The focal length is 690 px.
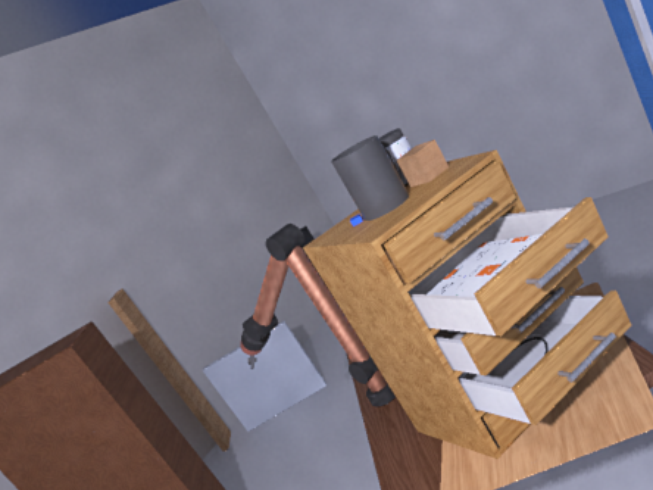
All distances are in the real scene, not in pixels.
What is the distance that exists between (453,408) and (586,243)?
1.256ft

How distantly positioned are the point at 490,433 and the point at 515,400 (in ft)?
0.535

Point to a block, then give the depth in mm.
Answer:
(422, 164), 1210 mm

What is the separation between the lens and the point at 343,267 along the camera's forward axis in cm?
118.8

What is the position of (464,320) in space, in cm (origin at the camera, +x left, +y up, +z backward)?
(-20.2, -11.0, -99.8)

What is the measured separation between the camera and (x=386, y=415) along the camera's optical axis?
4.961 feet

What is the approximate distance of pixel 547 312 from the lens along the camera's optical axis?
3.607 feet

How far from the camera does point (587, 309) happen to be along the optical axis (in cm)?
115.3

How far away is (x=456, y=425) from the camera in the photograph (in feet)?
3.933

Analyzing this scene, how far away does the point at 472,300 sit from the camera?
3.107 feet

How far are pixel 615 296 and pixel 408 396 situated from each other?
1.443 feet

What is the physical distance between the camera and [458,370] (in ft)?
3.634

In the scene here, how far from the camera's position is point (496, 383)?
117.1 cm

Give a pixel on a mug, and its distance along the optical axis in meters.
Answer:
[371,178], 1.158 meters

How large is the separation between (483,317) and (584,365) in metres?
0.197

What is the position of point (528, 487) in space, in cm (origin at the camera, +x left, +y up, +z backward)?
(-74.3, -89.6, -241.2)
